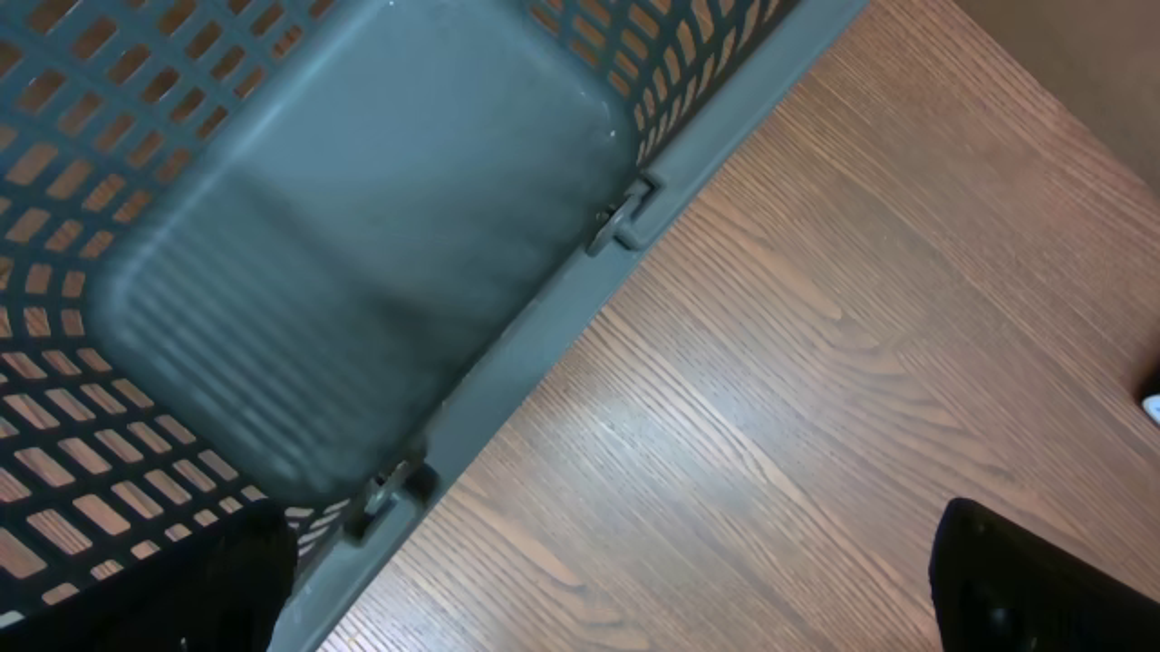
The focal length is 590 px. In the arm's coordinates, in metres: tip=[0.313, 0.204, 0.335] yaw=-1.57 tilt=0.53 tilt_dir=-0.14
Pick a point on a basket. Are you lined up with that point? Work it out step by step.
Basket: pixel (345, 192)
Where the gripper would land: (542, 405)
Offset right in the image: about -0.148 m
Offset up in the image: about 0.155 m
Image right, in the arm's axes = (cos(yaw), sin(yaw)) = (cos(-1.57), sin(-1.57)) = (0.001, -1.000)
Image up, in the arm's axes = (-sin(yaw), cos(yaw)) = (1.000, 0.001)
Move = offset right * image right + offset up * image up = -0.148 * (0.001, -1.000) + 0.155 * (1.000, 0.001) = (0.155, 0.148) m
Target = tip + move = (0.313, 0.204) + (0.155, 0.148) = (0.468, 0.352) m
Length of the move = sqrt(0.155^2 + 0.148^2) = 0.214 m
Lined up (within 0.02 m)? 0.214 >= 0.02, so no
